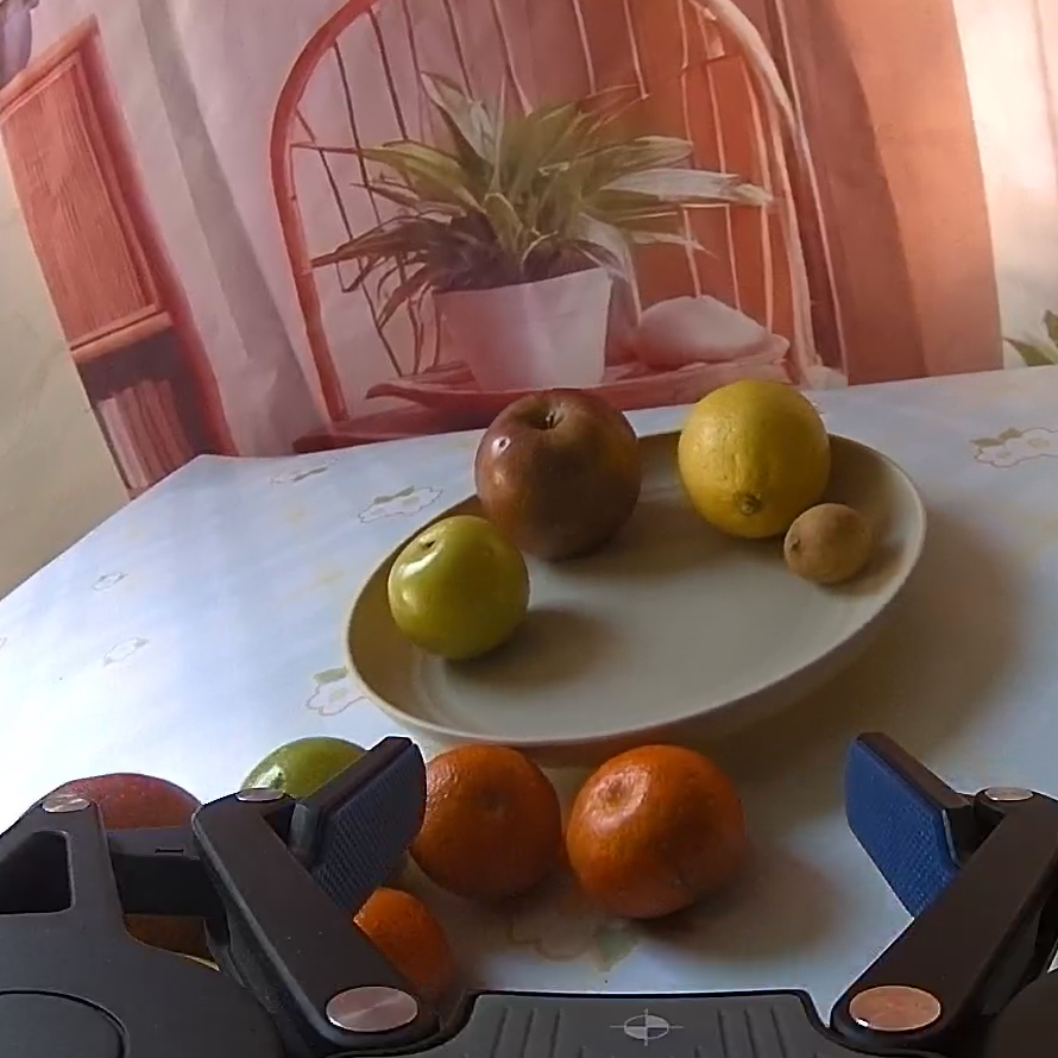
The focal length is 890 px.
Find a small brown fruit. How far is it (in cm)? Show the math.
Position in the image: (829, 543)
Edge pixels: (792, 525), (872, 565)
Apparent span = sqrt((872 - 792)^2 + (565 - 525)^2) = 89 px
Real span ≈ 2.9 cm
Depth = focal length * real span / apparent span = 890 * 2.9 / 89 = 29.0 cm
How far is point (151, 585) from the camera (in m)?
0.437
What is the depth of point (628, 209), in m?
0.559
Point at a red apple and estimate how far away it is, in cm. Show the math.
Position in the image: (559, 472)
Edge pixels: (495, 419), (624, 524)
Apparent span = sqrt((624 - 495)^2 + (524 - 419)^2) = 166 px
Real span ≈ 6.3 cm
Depth = focal length * real span / apparent span = 890 * 6.3 / 166 = 33.8 cm
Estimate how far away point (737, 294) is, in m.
0.570
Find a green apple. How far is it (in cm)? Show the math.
Position in the image: (458, 587)
Edge pixels: (408, 540), (508, 640)
Apparent span = sqrt((508 - 408)^2 + (640 - 540)^2) = 141 px
Real span ≈ 4.6 cm
Depth = focal length * real span / apparent span = 890 * 4.6 / 141 = 29.0 cm
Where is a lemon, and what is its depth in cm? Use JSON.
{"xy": [755, 457], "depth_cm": 29.3}
